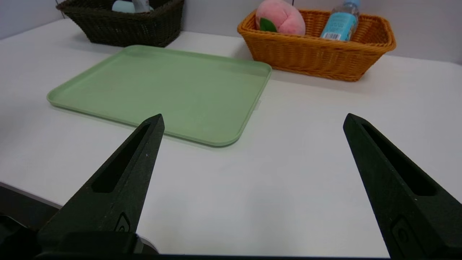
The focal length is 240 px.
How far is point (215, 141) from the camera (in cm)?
33.9
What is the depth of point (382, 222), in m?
0.09
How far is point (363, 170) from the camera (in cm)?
9.9
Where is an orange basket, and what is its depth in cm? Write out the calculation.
Pixel: (310, 55)
Opposite edges: (243, 38), (390, 50)
Size in pixels = √((390 − 243)² + (50 − 38)²) = 147 px
Physical size ≈ 26.2 cm
Distance from the camera = focal length × physical size / size in pixels = 240 × 26.2 / 147 = 42.8 cm
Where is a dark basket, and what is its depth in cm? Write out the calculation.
Pixel: (111, 28)
Opposite edges: (75, 23), (181, 23)
Size in pixels = 181 − 75 = 106 px
Physical size ≈ 26.3 cm
Distance from the camera = focal length × physical size / size in pixels = 240 × 26.3 / 106 = 59.5 cm
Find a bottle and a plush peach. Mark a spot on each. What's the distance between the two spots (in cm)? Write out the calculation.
Bottle: at (340, 27), depth ≈ 45.5 cm
Plush peach: at (289, 22), depth ≈ 48.5 cm
Difference across the image ≈ 9.6 cm
Depth difference = 48.5 − 45.5 = 3.0 cm
Distance = √(difference across the image² + depth difference²) = √(9.6² + 3.0²) = 10.1 cm
